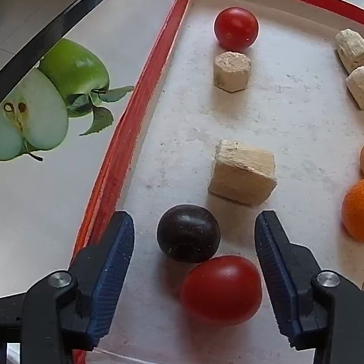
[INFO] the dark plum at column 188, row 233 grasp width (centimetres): 3
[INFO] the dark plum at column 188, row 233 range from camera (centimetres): 13
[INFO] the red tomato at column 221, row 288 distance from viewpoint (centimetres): 11
